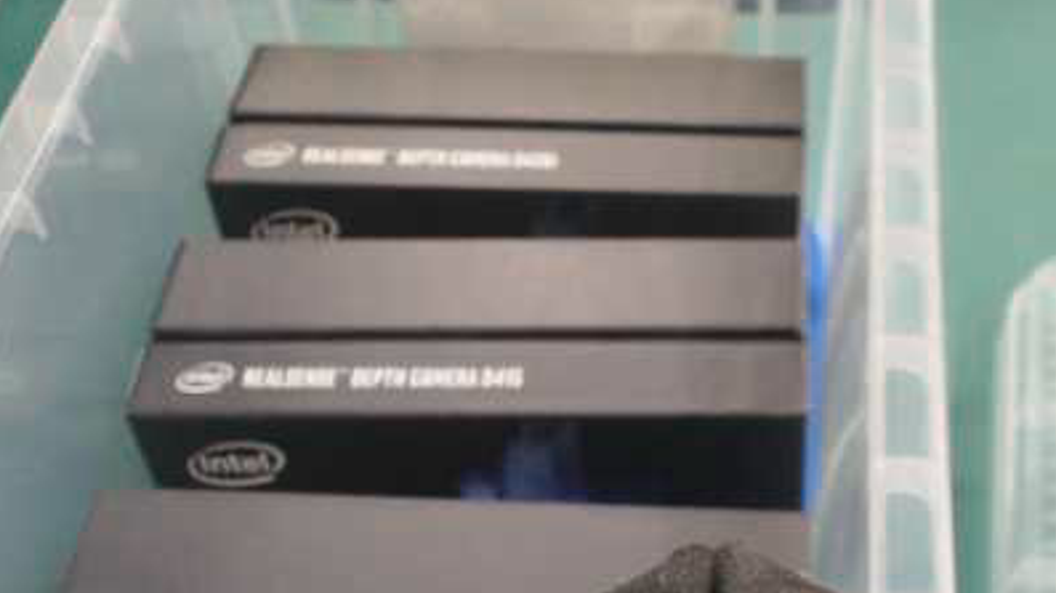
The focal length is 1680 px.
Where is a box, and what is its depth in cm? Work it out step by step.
Position in the image: (589, 370)
Endpoints: (139, 373), (804, 373)
Span in the image = 804 - 139 = 665 px
True span ~ 14.3 cm
Distance from the camera = focal length * true span / span in the image = 1680 * 14.3 / 665 = 36.1 cm
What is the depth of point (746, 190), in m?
0.401
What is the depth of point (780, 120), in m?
0.417
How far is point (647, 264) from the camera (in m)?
0.383
